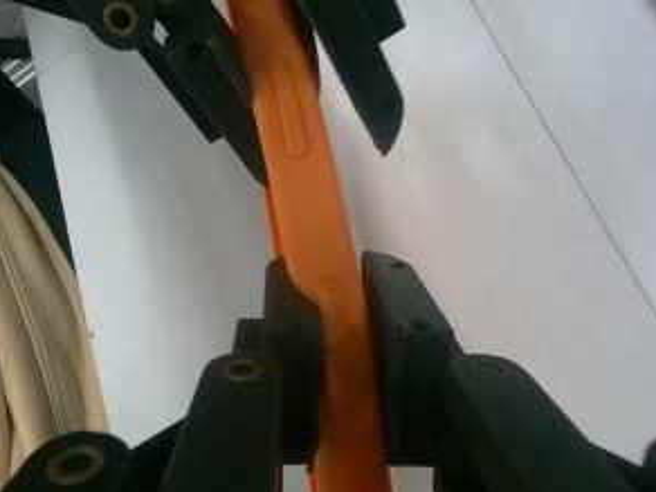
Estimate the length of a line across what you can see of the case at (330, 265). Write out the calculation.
Actual span ≈ 1.2 cm
Opposite edges: (287, 273), (358, 261)
Span in pixels = √((358 - 287)² + (273 - 261)²) = 72 px
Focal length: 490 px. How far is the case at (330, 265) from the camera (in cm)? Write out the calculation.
Depth = focal length · actual span / span in pixels = 490 · 1.2 / 72 = 8.2 cm
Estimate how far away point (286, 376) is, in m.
0.072
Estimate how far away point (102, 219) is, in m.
0.228
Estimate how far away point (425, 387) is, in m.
0.072
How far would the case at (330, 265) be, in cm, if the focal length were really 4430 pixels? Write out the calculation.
Depth = focal length · actual span / span in pixels = 4430 · 1.2 / 72 = 73.8 cm
